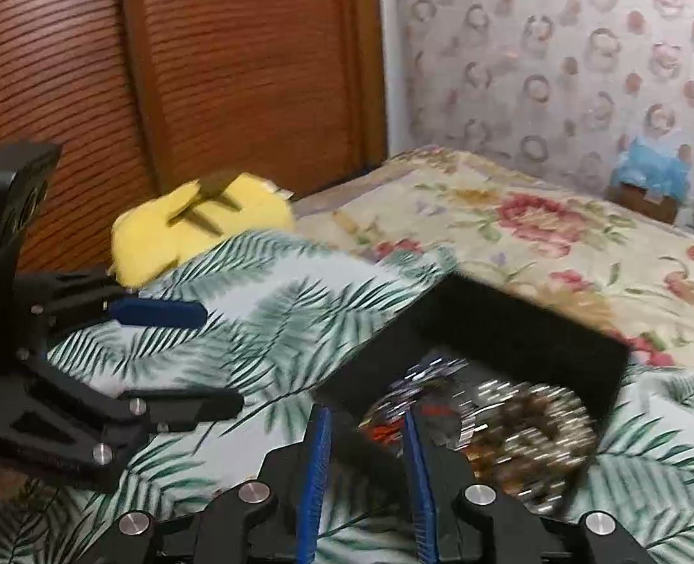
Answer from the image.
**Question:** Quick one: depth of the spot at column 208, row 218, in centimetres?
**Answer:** 69.1cm

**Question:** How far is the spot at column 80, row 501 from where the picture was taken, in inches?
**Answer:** 7.4in

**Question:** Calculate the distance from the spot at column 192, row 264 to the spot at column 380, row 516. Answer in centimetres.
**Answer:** 33.4cm

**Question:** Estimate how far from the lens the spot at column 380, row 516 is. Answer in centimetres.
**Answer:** 17.7cm

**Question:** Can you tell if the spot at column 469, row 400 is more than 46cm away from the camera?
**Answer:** nope

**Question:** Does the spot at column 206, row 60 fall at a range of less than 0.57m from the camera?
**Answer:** nope

